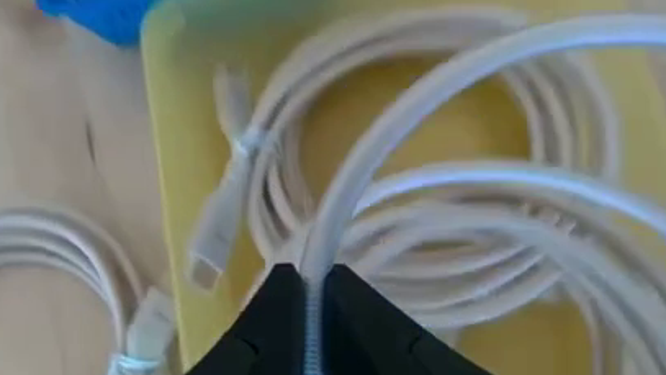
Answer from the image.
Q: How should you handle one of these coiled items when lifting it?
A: Grip the bundle gently, avoid tugging connectors
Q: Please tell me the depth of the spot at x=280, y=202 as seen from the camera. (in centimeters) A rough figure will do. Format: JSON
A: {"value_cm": 22}
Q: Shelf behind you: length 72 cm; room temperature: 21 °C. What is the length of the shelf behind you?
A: The shelf behind me is 72 cm long.
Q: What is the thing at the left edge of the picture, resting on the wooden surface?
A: A coiled white cable
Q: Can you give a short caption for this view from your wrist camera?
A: White cables coiled on yellow and wood
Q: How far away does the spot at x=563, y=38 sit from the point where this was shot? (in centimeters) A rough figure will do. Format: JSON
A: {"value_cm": 11}
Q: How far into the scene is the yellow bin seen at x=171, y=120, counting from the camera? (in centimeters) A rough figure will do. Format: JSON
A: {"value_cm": 21}
